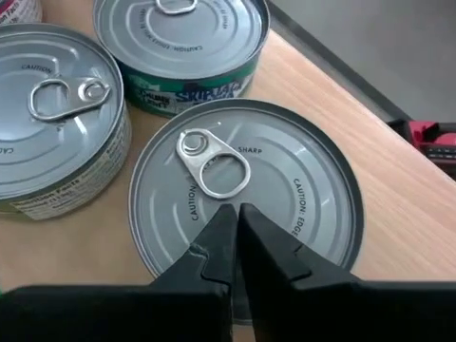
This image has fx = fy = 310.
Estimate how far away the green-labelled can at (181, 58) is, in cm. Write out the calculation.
Actual size ≈ 6.3 cm
Opposite edges: (116, 58), (257, 58)
Size in the image = 257 − 116 = 141 px
Depth = focal length × actual size / size in the image = 310 × 6.3 / 141 = 13.9 cm
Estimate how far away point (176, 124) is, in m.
0.126
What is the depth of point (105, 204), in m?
0.139
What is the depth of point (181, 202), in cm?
11.5
